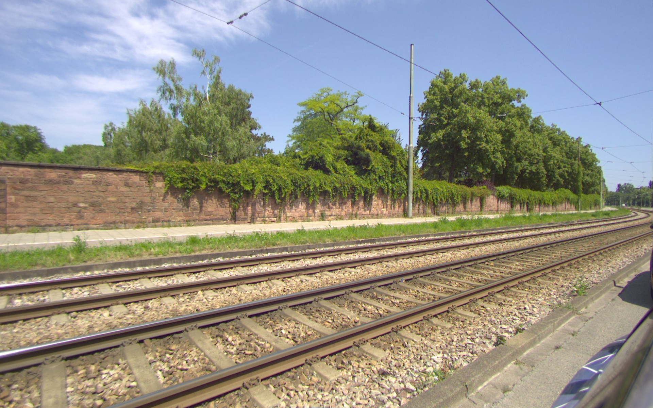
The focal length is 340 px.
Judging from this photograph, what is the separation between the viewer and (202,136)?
27986 mm

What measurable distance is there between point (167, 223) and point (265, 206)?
171 inches

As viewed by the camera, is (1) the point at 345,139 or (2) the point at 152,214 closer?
(2) the point at 152,214

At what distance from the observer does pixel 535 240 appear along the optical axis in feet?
44.9

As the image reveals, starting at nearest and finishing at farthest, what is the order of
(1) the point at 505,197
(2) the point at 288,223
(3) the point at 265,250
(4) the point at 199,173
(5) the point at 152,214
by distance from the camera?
(3) the point at 265,250 < (5) the point at 152,214 < (4) the point at 199,173 < (2) the point at 288,223 < (1) the point at 505,197

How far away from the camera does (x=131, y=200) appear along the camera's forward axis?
12.3 meters

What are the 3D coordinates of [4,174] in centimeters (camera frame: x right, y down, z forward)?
(-952, -75, 1012)

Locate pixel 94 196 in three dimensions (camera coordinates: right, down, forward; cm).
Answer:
(-782, -12, 1158)

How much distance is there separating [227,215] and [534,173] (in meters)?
50.4

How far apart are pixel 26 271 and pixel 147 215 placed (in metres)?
6.78

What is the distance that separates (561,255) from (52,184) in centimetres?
1595

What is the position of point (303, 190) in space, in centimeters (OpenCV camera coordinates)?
(-96, -45, 1723)

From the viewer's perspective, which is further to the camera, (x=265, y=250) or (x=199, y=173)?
(x=199, y=173)

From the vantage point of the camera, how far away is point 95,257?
272 inches

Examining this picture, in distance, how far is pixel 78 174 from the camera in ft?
37.0

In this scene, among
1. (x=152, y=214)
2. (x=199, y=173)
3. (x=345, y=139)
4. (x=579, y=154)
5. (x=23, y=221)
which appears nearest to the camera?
(x=23, y=221)

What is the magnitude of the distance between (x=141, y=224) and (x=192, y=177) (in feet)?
8.17

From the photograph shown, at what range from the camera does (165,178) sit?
508 inches

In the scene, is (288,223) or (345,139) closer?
(288,223)

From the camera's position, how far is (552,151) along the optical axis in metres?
49.5

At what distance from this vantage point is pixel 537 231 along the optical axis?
714 inches

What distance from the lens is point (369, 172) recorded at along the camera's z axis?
2071cm

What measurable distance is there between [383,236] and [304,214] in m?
6.19
